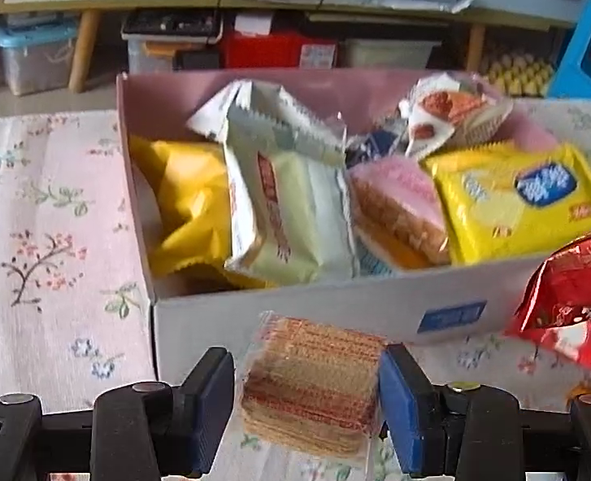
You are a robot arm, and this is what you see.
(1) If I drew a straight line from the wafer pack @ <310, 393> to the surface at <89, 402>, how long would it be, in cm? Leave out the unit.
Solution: 11.9
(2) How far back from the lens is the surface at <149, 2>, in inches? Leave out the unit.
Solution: 38.9
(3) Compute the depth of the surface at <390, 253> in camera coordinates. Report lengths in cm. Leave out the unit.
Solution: 27.4
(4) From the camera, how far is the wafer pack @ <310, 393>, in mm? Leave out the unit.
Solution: 139
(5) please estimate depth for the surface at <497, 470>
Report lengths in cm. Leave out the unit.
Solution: 7.5
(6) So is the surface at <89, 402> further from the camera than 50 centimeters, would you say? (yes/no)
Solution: No
